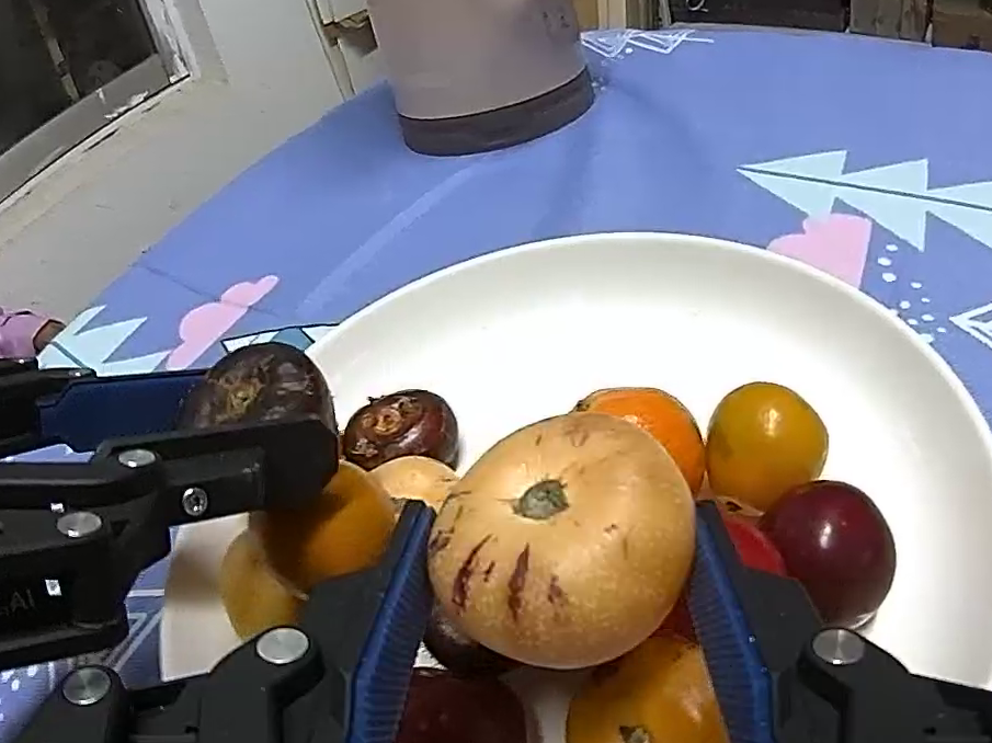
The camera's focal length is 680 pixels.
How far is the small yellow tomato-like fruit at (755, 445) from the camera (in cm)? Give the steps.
Actual size ≈ 3.5 cm
Edge pixels: (708, 476), (814, 409)
Size in the image = √((814 − 708)² + (476 − 409)²) = 125 px
Distance from the camera = focal length × actual size ÷ size in the image = 680 × 3.5 ÷ 125 = 19.0 cm
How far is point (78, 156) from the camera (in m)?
1.030
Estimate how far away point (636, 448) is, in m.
0.112
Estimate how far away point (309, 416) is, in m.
0.138
